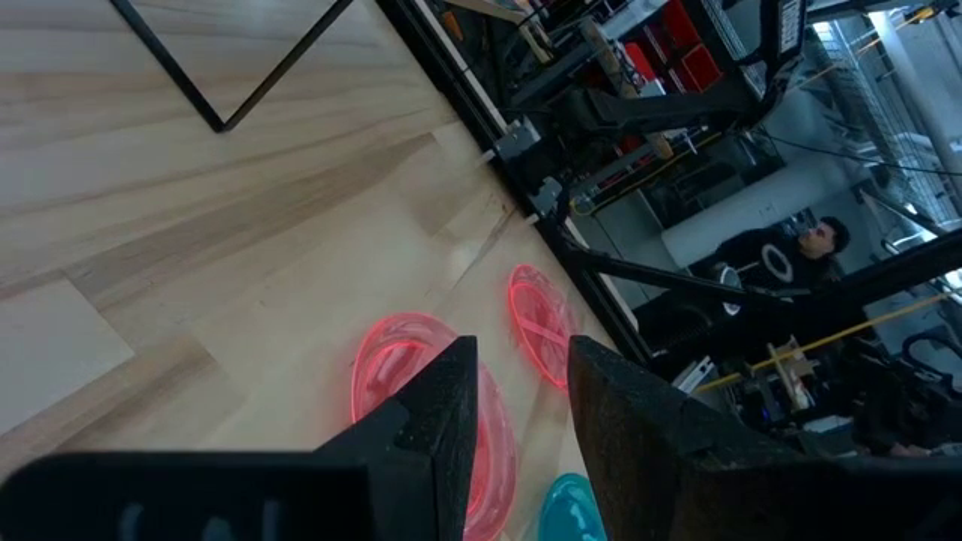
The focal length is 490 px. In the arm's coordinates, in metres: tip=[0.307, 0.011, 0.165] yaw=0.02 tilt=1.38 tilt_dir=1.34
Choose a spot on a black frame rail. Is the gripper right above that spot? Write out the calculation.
Black frame rail: pixel (139, 24)
Where the gripper would land: below the picture
Error right in the picture ~ -0.153 m
Error up in the picture ~ 0.250 m
Picture right, in the arm's axes = (cos(yaw), sin(yaw)) = (cos(0.02), sin(0.02)) = (1.000, 0.020)
Picture up, in the arm's axes = (-sin(yaw), cos(yaw)) = (-0.020, 1.000)
Move = error right * picture right + error up * picture up = -0.153 * (1.000, 0.020) + 0.250 * (-0.020, 1.000) = (-0.158, 0.247) m
Target = tip + move = (0.307, 0.011) + (-0.158, 0.247) = (0.149, 0.258) m
Distance to move = sqrt((-0.158)**2 + 0.247**2) = 0.293 m
Lined up (within 0.02 m)? 0.293 >= 0.02, so no
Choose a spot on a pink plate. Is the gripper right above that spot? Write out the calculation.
Pink plate: pixel (409, 337)
Where the gripper would land: below the picture
Error right in the picture ~ 0.098 m
Error up in the picture ~ 0.179 m
Picture right, in the arm's axes = (cos(yaw), sin(yaw)) = (cos(0.02), sin(0.02)) = (1.000, 0.020)
Picture up, in the arm's axes = (-sin(yaw), cos(yaw)) = (-0.020, 1.000)
Move = error right * picture right + error up * picture up = 0.098 * (1.000, 0.020) + 0.179 * (-0.020, 1.000) = (0.094, 0.181) m
Target = tip + move = (0.307, 0.011) + (0.094, 0.181) = (0.401, 0.192) m
Distance to move = sqrt(0.094**2 + 0.181**2) = 0.204 m
Lined up (within 0.02 m)? 0.204 >= 0.02, so no
